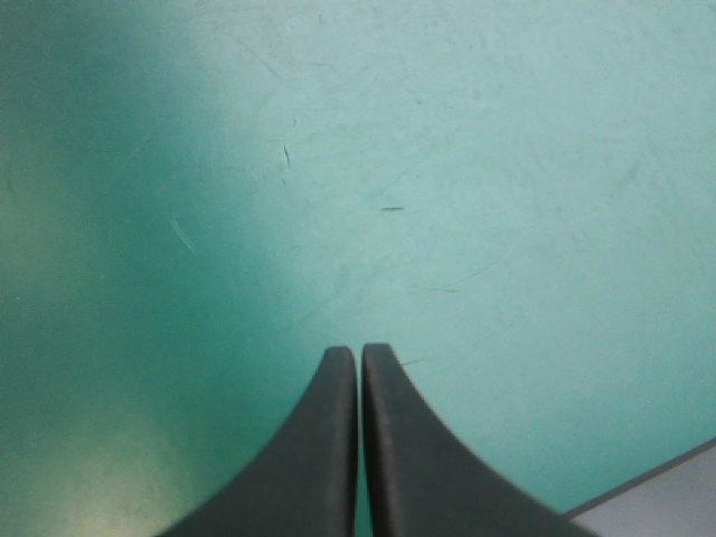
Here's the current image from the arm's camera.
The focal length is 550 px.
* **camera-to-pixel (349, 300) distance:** 20 cm
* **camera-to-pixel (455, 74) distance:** 22 cm
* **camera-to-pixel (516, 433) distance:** 18 cm
